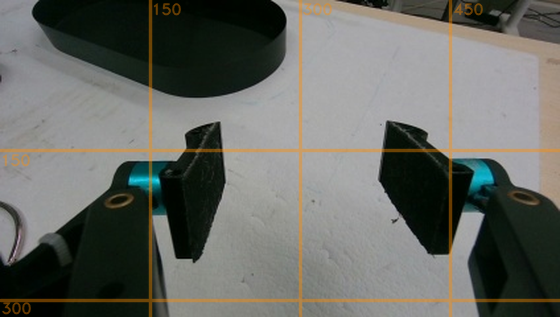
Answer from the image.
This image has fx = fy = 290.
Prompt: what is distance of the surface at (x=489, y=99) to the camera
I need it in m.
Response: about 0.239 m

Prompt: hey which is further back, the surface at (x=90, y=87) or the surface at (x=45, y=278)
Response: the surface at (x=90, y=87)

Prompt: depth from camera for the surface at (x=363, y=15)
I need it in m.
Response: about 0.344 m

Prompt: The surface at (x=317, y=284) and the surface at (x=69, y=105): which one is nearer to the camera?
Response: the surface at (x=317, y=284)

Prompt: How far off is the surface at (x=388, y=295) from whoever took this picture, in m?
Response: about 0.144 m

